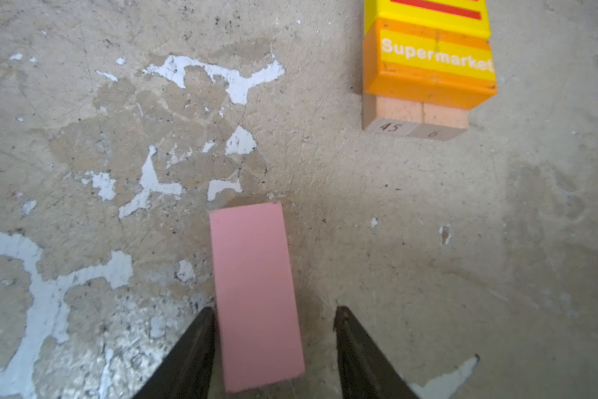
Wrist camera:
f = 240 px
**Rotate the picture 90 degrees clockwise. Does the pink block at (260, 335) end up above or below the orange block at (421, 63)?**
above

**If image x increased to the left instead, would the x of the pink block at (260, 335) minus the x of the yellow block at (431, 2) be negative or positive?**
positive

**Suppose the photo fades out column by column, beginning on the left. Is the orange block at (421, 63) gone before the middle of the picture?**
no

